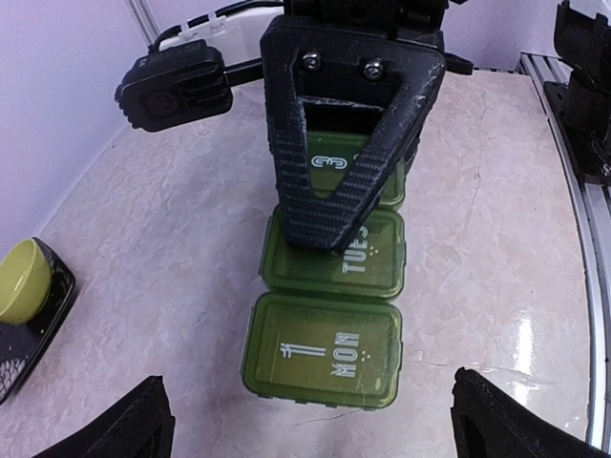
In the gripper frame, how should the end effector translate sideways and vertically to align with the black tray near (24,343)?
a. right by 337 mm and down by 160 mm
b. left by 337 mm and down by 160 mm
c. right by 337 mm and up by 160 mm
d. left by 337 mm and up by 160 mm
b. left by 337 mm and down by 160 mm
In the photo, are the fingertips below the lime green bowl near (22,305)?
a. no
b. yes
b. yes
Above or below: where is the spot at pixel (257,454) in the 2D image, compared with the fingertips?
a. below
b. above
a. below
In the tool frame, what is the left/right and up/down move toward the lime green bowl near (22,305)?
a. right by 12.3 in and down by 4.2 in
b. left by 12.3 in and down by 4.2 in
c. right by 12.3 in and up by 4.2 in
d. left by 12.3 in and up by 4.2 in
b. left by 12.3 in and down by 4.2 in
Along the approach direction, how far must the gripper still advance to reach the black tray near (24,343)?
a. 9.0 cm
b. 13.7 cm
b. 13.7 cm
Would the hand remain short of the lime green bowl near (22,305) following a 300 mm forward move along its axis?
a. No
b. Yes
a. No
